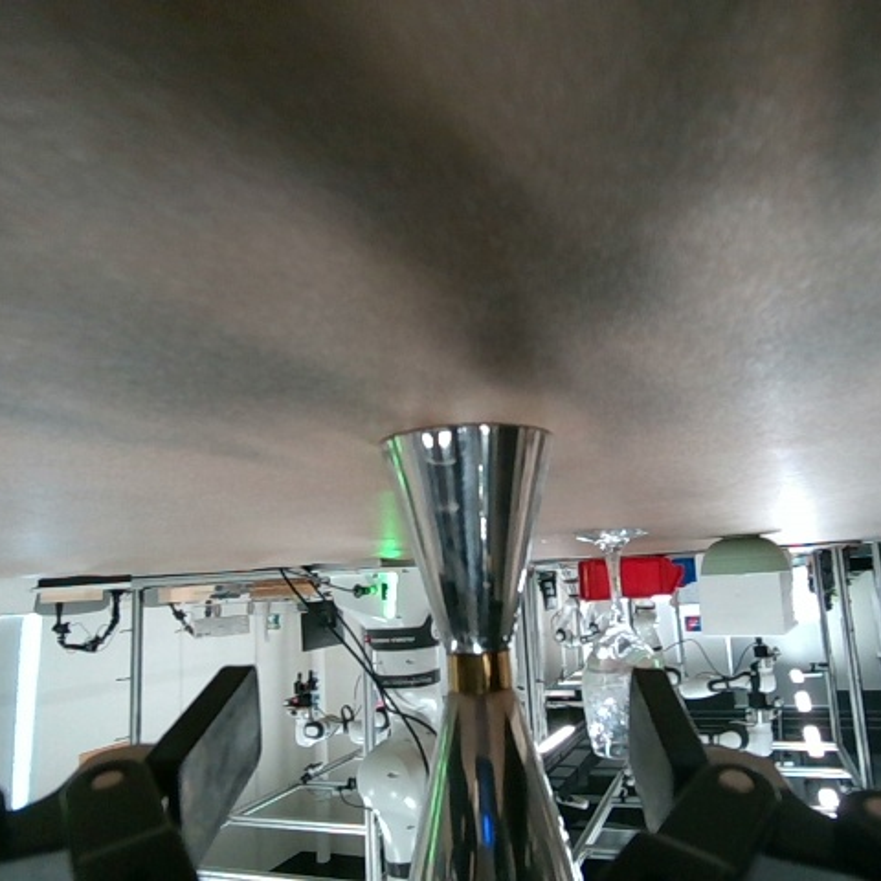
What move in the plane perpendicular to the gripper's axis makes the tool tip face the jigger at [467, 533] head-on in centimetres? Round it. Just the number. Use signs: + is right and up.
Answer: [1, 4]
